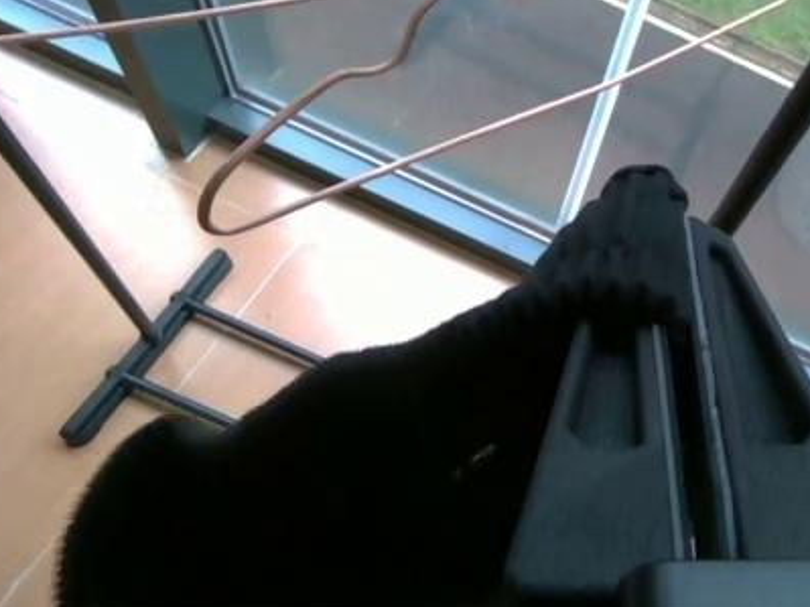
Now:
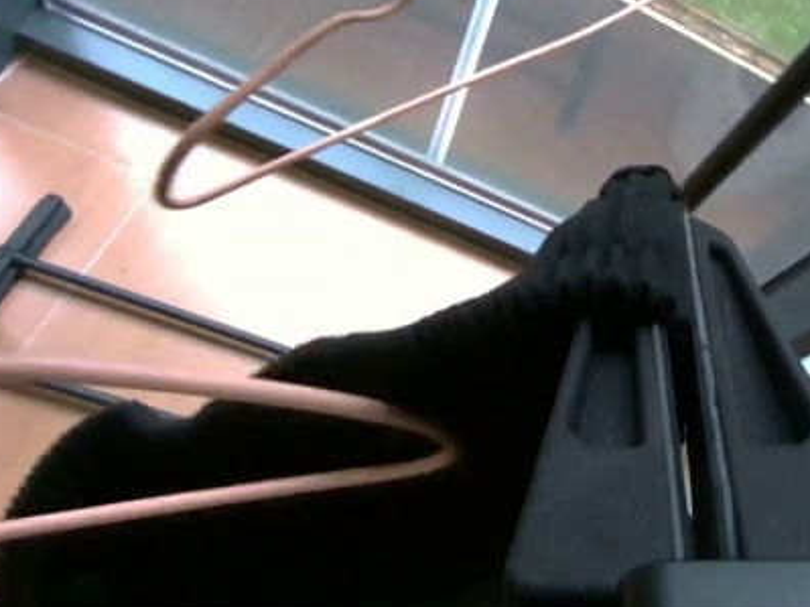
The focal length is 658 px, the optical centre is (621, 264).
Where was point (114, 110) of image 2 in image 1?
[274, 179]
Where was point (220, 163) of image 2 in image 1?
[356, 224]
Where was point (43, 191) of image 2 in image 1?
[212, 247]
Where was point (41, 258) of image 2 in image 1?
[206, 303]
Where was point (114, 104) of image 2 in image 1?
[275, 174]
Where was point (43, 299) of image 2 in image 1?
[204, 338]
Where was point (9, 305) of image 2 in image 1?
[178, 342]
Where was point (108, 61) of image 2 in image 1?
[273, 138]
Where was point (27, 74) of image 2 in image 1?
[212, 150]
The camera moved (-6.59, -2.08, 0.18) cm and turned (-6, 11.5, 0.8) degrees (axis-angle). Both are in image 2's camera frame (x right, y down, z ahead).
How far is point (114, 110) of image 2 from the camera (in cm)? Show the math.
Match in image 1: (274, 179)
Lens distortion: too large to triangulate
Depth: about 111.7 cm
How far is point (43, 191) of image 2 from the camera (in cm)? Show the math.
Match in image 1: (212, 247)
Lens distortion: too large to triangulate
Depth: about 102.0 cm
